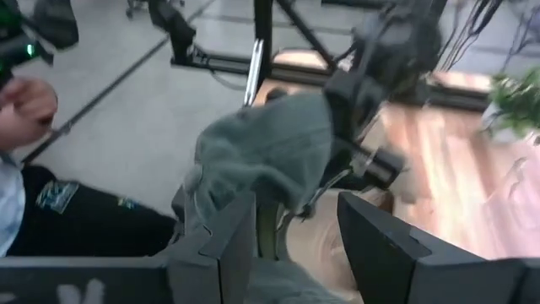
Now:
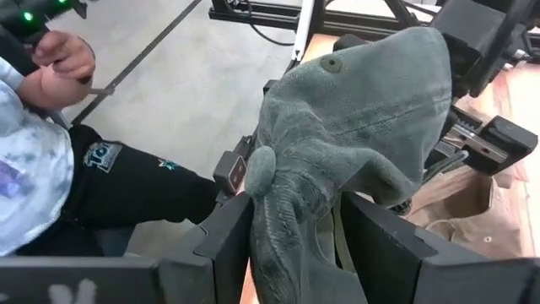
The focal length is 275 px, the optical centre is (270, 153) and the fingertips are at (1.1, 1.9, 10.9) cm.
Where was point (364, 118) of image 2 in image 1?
[266, 149]
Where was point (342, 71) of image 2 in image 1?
[249, 120]
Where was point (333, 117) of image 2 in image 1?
[246, 148]
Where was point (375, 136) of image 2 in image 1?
[275, 160]
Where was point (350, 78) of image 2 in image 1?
[255, 124]
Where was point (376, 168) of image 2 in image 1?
[274, 179]
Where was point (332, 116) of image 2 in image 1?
[245, 148]
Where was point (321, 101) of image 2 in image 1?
[237, 138]
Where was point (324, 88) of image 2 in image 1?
[238, 130]
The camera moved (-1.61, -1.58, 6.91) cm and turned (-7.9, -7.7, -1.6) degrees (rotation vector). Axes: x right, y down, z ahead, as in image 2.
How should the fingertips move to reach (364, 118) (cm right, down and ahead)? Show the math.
In image 1: (266, 149)
Lens distortion: small
With the camera's turn undone = (266, 149) rotated by (7.9, 7.7, 1.6) degrees = (304, 111)
Shift in x = 304 − 364 = -60 px
Pixels from centre = 304 − 270 = 34 px
Depth = (focal length × move right − pixels from centre × move ahead) / shift = (275 × (-1.61) − 34 × 6.91) / (-60) = (-442.75 − 234.94) / (-60) = -677.69 / (-60) = 11.3 cm
Right of the camera = (x − centre x) × depth / focal length = (364 − 270) × 11.3 / 275 = 3.9 cm
Down from the camera = (y − centre y) × depth / focal length = (118 − 153) × 11.3 / 275 = -1.4 cm
From the fingertips = (right, down, depth) − fingertips = (3.9, -1.4, 11.3) − (1.1, 1.9, 10.9) = (2.8, -3.3, 0.4) cm
Between the fingers? no
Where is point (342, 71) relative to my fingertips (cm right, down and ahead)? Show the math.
In image 1: (249, 120)
Lens distortion: small
With the camera's turn undone = (249, 120) rotated by (7.9, 7.7, 1.6) degrees = (287, 81)
Shift in x = 287 − 342 = -55 px
Pixels from centre = 287 − 270 = 17 px
Depth = (focal length × move right − pixels from centre × move ahead) / shift = (275 × (-1.61) − 17 × 6.91) / (-55) = (-442.75 − 117.47) / (-55) = -560.22 / (-55) = 10.2 cm
Right of the camera = (x − centre x) × depth / focal length = (342 − 270) × 10.2 / 275 = 2.7 cm
Down from the camera = (y − centre y) × depth / focal length = (71 − 153) × 10.2 / 275 = -3.0 cm
From the fingertips = (right, down, depth) − fingertips = (2.7, -3.0, 10.2) − (1.1, 1.9, 10.9) = (1.6, -4.9, -0.7) cm
Between the fingers? no
